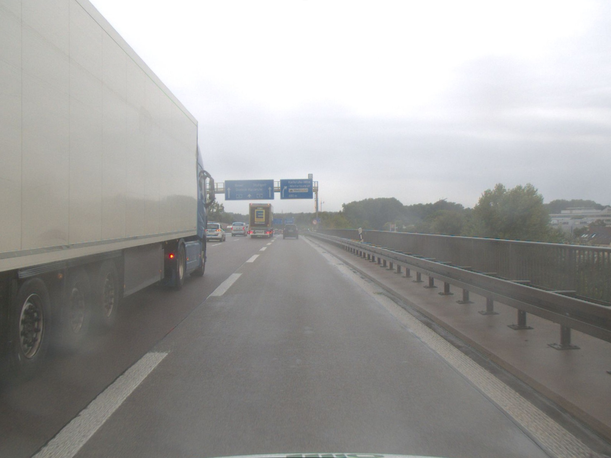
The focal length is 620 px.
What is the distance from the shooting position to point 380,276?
53.3ft

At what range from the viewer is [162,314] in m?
9.80

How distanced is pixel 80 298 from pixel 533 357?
517cm

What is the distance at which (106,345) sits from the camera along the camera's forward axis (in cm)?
728

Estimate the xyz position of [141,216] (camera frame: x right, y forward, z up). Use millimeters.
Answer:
(-2632, 9900, 188)

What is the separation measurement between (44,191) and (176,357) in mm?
2179

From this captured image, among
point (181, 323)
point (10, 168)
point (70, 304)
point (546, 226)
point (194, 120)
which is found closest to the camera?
point (10, 168)

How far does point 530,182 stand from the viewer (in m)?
66.2

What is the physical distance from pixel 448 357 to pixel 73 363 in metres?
4.00

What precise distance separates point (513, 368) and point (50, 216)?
478cm

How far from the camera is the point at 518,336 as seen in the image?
24.4 feet

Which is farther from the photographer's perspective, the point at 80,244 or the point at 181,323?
the point at 181,323

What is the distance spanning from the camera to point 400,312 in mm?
10025

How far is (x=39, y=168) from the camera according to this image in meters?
5.65

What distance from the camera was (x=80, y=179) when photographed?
686 cm

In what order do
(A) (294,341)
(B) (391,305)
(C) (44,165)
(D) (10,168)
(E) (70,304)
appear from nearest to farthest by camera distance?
(D) (10,168), (C) (44,165), (E) (70,304), (A) (294,341), (B) (391,305)

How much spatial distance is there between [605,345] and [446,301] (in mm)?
4050

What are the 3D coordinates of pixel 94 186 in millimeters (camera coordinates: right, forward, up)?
(-2527, 7360, 489)

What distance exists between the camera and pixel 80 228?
22.6 feet

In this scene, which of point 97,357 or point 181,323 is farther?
point 181,323

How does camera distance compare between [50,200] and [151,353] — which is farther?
[151,353]

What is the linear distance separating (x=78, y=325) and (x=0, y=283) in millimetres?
2566

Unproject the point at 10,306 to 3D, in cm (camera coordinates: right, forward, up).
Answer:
(-230, 480, -58)
